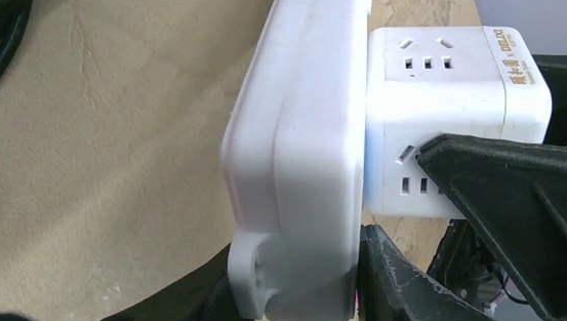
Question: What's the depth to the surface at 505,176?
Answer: 12.7cm

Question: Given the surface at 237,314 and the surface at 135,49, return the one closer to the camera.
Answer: The surface at 237,314

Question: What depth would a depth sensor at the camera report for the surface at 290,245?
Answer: 10.6cm

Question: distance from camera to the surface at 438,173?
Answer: 13.3cm

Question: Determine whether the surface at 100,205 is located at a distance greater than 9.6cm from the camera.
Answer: Yes

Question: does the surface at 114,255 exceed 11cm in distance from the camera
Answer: Yes

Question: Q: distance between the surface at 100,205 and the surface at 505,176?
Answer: 17.4cm

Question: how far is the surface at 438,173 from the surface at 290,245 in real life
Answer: 5.6cm

